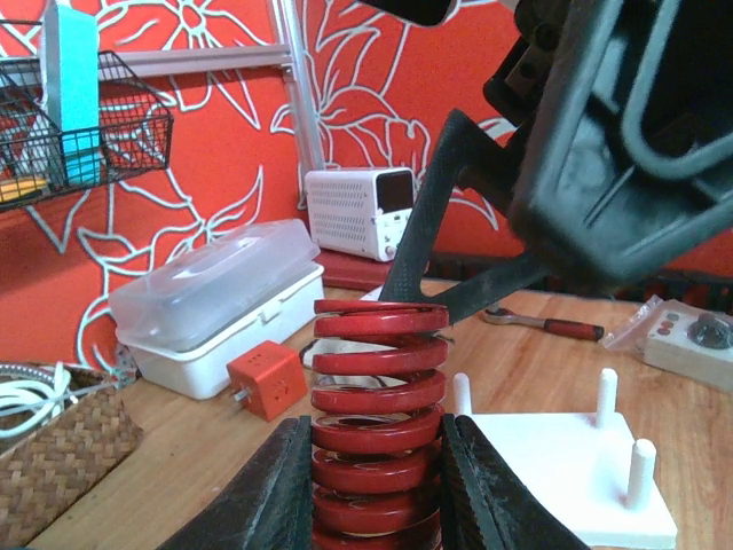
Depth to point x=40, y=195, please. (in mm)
about 414 mm
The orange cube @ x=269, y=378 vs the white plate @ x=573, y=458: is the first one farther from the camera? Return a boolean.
true
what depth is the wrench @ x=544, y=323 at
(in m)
about 0.561 m
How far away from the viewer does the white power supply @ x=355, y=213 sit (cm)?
about 73.6 cm
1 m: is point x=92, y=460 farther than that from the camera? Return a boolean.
false
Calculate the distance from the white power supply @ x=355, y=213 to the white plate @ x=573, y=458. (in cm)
about 49.2 cm
